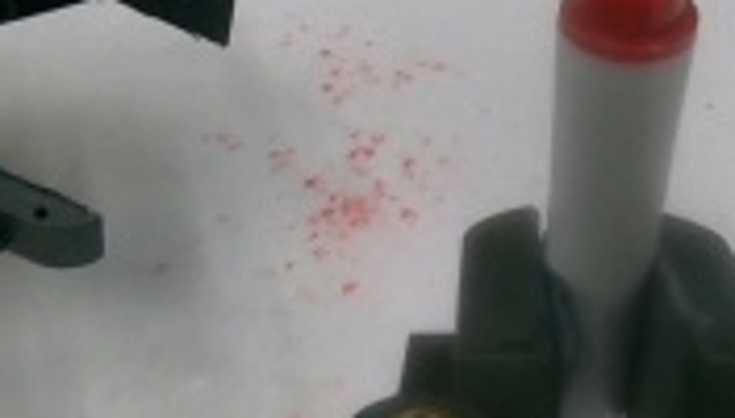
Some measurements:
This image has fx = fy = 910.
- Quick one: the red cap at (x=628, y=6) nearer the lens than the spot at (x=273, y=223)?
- Yes
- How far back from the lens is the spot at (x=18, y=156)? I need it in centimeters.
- About 33.1 centimeters
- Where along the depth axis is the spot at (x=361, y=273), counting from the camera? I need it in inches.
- About 10.1 inches
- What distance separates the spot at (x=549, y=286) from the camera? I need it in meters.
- About 0.089 meters
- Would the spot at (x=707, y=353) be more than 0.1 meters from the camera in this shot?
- No
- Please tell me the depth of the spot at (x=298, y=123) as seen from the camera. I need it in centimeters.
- About 31.8 centimeters
